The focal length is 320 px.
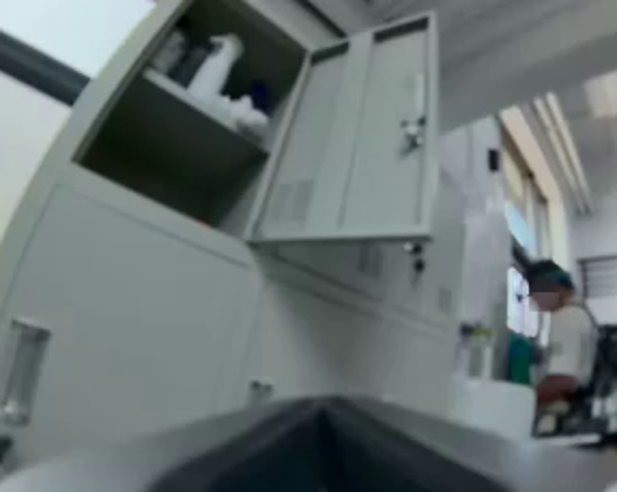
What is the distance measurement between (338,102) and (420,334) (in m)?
0.52

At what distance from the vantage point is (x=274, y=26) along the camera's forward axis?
0.55 m

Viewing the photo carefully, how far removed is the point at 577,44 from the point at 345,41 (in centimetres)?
131.3

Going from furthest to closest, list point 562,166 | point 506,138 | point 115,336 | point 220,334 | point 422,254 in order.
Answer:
1. point 562,166
2. point 506,138
3. point 422,254
4. point 220,334
5. point 115,336

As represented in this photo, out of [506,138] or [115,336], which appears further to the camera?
[506,138]

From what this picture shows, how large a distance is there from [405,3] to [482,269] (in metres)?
1.34

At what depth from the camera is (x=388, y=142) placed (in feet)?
1.33

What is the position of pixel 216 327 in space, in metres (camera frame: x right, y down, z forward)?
(-0.120, 0.106, 0.405)

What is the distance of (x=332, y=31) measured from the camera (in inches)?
54.67

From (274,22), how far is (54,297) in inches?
22.90

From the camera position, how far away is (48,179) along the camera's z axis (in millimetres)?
301

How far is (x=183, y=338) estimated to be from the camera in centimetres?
37.8

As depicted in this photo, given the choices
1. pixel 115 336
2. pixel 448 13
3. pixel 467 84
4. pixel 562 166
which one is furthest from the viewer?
pixel 562 166

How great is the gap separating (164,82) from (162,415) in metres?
0.48

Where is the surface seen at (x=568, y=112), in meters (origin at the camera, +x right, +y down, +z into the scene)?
(4.091, -2.096, 4.022)

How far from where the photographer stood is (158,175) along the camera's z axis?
2.228 ft

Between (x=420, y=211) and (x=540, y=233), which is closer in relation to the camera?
(x=420, y=211)

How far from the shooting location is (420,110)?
391 mm

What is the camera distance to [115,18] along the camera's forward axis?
40.35 inches

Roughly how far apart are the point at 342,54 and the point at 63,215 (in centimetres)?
52.7

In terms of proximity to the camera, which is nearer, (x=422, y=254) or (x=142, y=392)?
(x=142, y=392)

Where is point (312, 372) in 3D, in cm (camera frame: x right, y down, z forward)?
(0.6, 20.1, 49.1)

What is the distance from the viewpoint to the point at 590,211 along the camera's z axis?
561.5 cm
